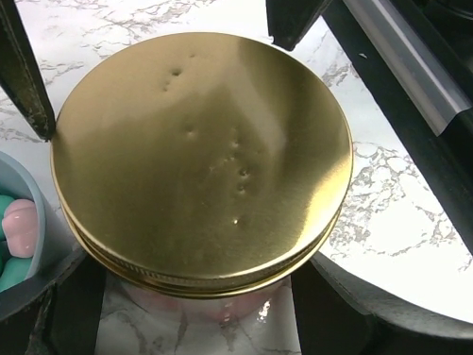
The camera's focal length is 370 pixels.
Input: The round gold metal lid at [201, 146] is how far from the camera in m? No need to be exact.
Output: I'd estimate 0.10 metres.
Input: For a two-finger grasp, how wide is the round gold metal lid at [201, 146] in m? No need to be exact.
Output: About 0.08 metres.
